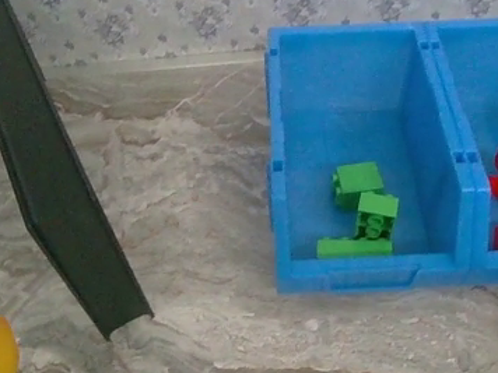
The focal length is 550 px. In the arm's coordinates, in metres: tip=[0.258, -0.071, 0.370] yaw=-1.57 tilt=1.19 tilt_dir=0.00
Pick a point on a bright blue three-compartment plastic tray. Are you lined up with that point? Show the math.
Bright blue three-compartment plastic tray: pixel (383, 268)
Spot straight below the gripper: below the picture
Offset right in the picture ≈ 0.074 m
Offset up in the picture ≈ 0.180 m
Picture right, in the arm's axes = (cos(yaw), sin(yaw)) = (cos(-1.57), sin(-1.57)) = (0.001, -1.000)
Picture up, in the arm's axes = (-sin(yaw), cos(yaw)) = (1.000, 0.001)
Move = offset right × picture right + offset up × picture up = 0.074 × (0.001, -1.000) + 0.180 × (1.000, 0.001) = (0.180, -0.074) m
New position = tip + move = (0.258, -0.071) + (0.180, -0.074) = (0.438, -0.145) m
Length of the move = √(0.180² + (-0.074)²) = 0.195 m
Lined up (within 0.02 m)? 0.195 ≥ 0.02, so no
